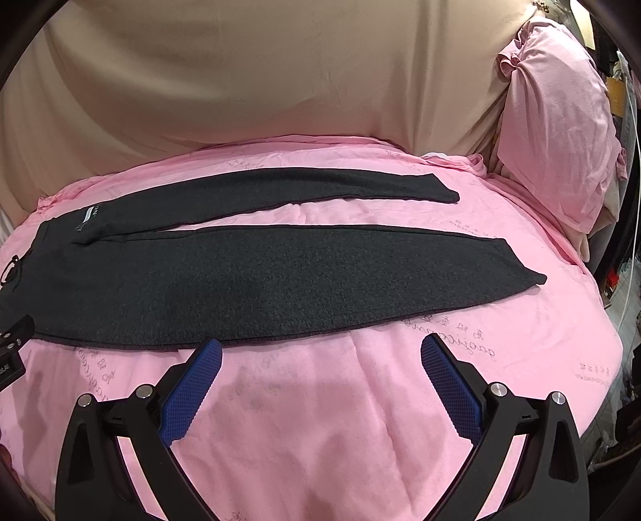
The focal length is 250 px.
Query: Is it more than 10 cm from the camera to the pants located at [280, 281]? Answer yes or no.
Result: yes
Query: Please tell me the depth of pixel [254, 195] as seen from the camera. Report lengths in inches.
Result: I'd estimate 14.5 in.
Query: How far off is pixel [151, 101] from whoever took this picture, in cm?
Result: Roughly 37.1 cm from the viewpoint.
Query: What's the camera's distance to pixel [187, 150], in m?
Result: Maybe 0.511 m.
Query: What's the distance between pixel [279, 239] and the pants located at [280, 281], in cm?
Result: That's roughly 6.7 cm.
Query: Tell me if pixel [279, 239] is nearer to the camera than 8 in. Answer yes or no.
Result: no
